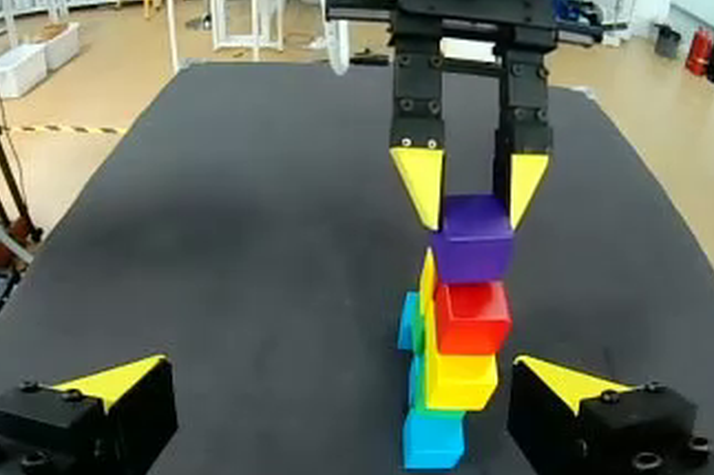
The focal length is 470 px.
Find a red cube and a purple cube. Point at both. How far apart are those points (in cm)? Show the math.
Red cube: at (469, 310), depth ≈ 20.4 cm
Purple cube: at (474, 228), depth ≈ 19.8 cm
Offset in the image plane ≈ 3.8 cm
Depth offset = 20.4 − 19.8 = 0.6 cm
Straight-line distance = √(offset in the image plane² + depth offset²) = √(3.8² + 0.6²) = 3.8 cm
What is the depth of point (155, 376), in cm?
9.4
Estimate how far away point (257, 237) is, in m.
0.405
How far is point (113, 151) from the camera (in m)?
0.501
